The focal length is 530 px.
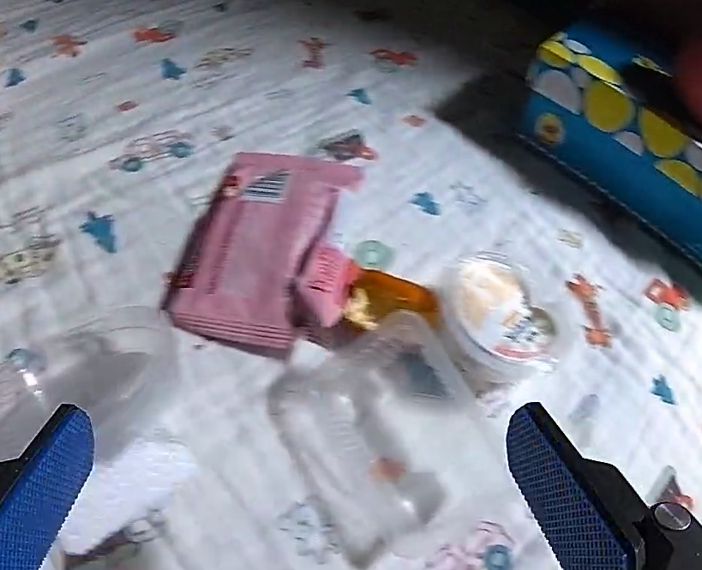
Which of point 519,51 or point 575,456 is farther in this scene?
point 519,51

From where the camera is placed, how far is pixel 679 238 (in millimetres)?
324

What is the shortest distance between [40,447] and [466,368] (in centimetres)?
20.1

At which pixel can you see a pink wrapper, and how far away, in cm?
(261, 250), 24.9 cm

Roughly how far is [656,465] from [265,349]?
0.213m

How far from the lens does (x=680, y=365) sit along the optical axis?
274 mm

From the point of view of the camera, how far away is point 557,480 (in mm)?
91

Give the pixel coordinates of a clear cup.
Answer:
[93,375]

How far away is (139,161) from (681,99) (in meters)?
0.356

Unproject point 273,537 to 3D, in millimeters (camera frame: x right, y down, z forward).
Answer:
(-29, 101, 192)

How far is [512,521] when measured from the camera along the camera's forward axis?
0.695 feet

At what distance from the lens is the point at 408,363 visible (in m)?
0.252

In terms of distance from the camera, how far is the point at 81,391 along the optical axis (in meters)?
0.209

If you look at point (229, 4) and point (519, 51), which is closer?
point (229, 4)

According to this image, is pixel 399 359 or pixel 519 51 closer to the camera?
pixel 399 359

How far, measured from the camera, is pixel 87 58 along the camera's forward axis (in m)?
0.351

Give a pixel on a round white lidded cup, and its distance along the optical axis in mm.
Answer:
(504,319), 238 mm

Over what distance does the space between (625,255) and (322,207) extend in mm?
208

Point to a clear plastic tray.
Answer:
(367, 452)

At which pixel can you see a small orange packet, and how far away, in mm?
(388,302), 250 mm

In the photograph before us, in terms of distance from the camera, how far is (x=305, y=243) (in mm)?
256

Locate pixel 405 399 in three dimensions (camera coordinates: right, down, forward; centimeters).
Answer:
(2.5, 5.3, 24.0)
